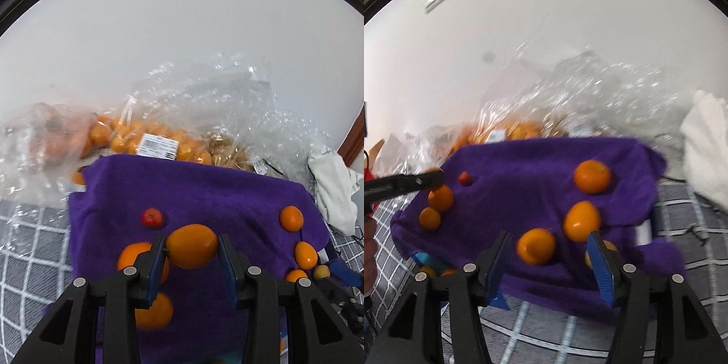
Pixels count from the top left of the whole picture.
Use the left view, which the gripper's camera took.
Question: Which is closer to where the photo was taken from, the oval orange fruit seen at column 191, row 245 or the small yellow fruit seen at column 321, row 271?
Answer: the oval orange fruit

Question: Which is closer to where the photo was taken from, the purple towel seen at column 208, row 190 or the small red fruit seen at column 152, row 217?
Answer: the small red fruit

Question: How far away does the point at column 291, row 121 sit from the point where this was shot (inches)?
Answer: 11.4 inches

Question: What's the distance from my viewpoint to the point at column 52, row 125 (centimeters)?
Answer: 18.6 centimeters

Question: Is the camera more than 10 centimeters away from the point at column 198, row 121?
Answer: yes

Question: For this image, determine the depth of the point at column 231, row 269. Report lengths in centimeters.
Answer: 7.5 centimeters

